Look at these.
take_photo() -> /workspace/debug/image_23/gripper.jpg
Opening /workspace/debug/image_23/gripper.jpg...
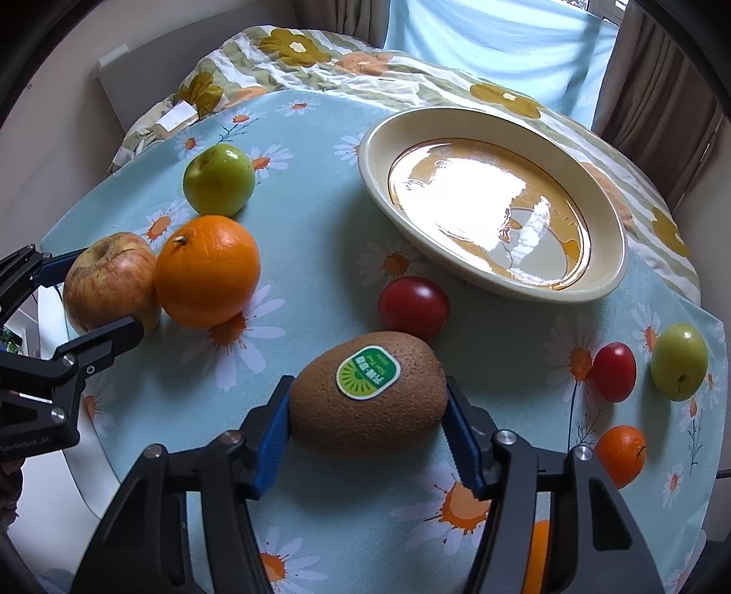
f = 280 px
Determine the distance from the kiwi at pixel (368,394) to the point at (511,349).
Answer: 0.089 meters.
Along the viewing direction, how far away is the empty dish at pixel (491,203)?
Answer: 0.175 meters.
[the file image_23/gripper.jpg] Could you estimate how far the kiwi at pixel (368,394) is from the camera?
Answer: 0.091 meters.
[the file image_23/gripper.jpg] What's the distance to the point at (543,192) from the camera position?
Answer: 0.184 meters.
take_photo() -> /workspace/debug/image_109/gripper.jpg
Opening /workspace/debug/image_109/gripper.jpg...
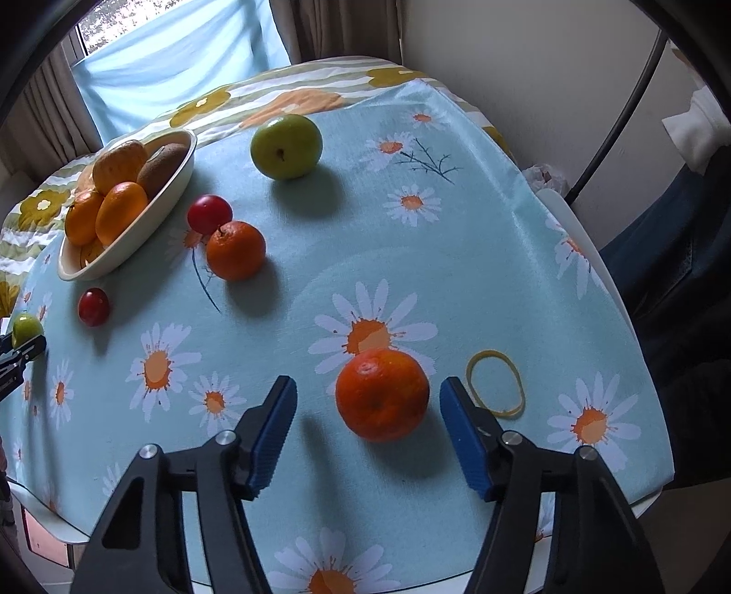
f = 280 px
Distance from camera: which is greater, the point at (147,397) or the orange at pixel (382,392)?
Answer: The point at (147,397).
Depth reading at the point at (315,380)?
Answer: 0.134 meters.
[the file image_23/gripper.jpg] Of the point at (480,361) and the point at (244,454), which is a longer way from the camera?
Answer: The point at (480,361).
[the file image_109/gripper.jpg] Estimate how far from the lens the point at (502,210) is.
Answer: 0.176 meters.
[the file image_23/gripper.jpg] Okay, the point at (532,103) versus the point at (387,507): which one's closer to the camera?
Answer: The point at (387,507).
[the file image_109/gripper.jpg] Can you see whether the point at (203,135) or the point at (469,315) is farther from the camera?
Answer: The point at (203,135).
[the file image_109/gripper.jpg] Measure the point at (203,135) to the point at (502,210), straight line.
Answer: 0.831 meters.
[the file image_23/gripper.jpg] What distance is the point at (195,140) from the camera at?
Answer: 0.233 meters.
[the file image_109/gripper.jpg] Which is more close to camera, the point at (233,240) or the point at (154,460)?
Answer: The point at (154,460).
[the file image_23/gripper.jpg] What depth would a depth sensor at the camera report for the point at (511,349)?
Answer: 0.136 meters.
